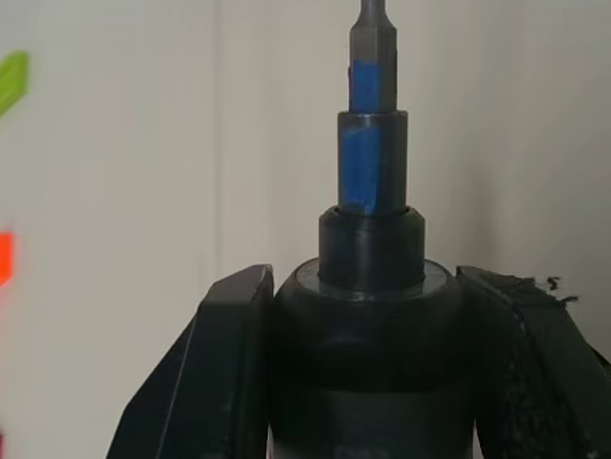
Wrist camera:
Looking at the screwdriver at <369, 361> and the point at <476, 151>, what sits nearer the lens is the screwdriver at <369, 361>.
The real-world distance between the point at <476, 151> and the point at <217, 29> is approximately 140 millimeters.
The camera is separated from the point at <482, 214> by 136 millimeters.
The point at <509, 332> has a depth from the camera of 73 millimeters.
